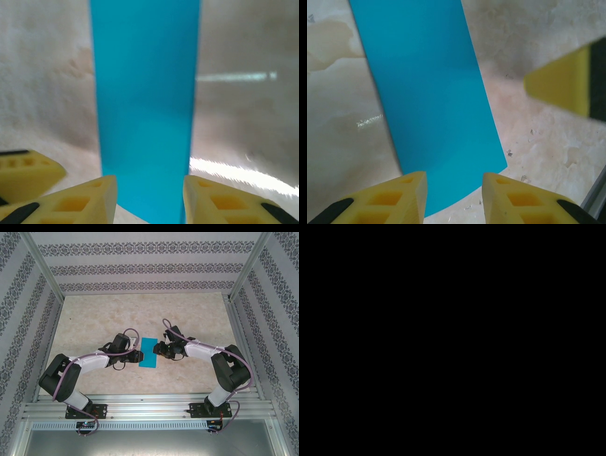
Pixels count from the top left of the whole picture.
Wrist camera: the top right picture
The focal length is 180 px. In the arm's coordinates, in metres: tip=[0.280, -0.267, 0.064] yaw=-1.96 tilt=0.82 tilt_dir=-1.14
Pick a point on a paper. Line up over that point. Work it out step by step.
Paper: at (428, 102)
Going straight down, the gripper lands at: (413, 165)
Gap right in the picture ~ 0.009 m
Gap up in the picture ~ 0.048 m
Picture right, in the arm's axes = (cos(yaw), sin(yaw)) = (cos(-1.96), sin(-1.96)) = (-0.379, -0.925)
Picture up, in the arm's axes = (-sin(yaw), cos(yaw)) = (0.925, -0.379)
Move = gap right * picture right + gap up * picture up = 0.009 * (-0.379, -0.925) + 0.048 * (0.925, -0.379) = (0.041, -0.027) m
Target = tip + move = (0.280, -0.267) + (0.041, -0.027) = (0.321, -0.294) m
Distance to move = sqrt(0.041**2 + (-0.027)**2) = 0.049 m
Already lined up (within 0.02 m)? 0.049 >= 0.02, so no
